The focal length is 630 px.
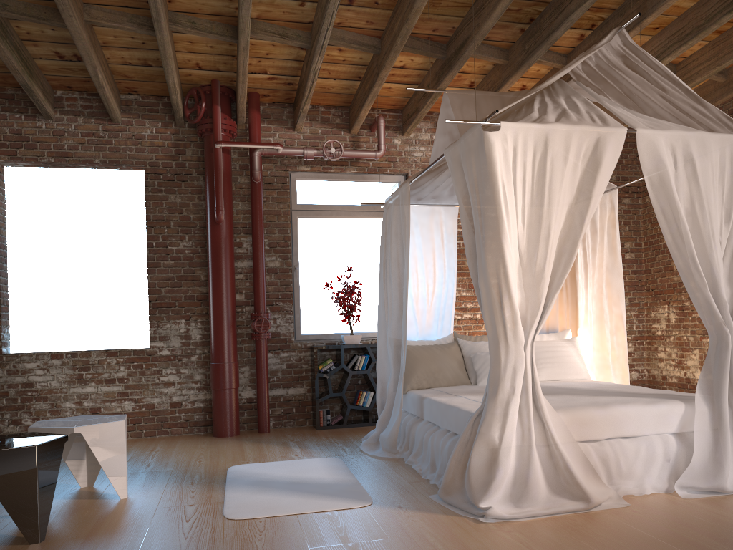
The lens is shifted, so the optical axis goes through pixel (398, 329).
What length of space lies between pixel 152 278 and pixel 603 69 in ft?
14.7

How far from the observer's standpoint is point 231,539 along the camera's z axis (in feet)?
10.1

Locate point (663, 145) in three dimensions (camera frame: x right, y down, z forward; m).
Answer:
(1.54, -1.07, 3.66)

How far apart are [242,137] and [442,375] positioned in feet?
10.8

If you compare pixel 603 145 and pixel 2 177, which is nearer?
pixel 603 145

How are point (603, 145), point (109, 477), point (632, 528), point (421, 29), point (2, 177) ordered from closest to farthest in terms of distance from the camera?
point (632, 528), point (603, 145), point (109, 477), point (421, 29), point (2, 177)

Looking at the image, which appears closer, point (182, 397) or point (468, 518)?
point (468, 518)

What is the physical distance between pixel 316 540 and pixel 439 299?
9.84ft

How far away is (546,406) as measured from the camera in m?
3.58

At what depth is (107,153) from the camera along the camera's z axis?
20.1 feet

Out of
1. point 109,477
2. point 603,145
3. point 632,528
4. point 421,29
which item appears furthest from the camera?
point 421,29

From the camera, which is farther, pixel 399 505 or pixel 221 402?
pixel 221 402

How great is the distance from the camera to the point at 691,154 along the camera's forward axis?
368 cm

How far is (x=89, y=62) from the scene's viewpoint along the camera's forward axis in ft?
16.2

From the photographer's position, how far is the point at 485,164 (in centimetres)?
340

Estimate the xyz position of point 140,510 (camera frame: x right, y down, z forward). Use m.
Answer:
(-1.49, 1.05, 3.66)

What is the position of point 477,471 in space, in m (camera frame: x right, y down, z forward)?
(0.43, 0.76, 3.36)

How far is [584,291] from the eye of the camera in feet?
19.3

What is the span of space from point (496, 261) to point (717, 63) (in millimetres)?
3732

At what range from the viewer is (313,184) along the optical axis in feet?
22.1

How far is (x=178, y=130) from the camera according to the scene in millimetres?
6304

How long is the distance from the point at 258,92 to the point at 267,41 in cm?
102

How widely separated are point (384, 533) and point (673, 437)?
1906 millimetres
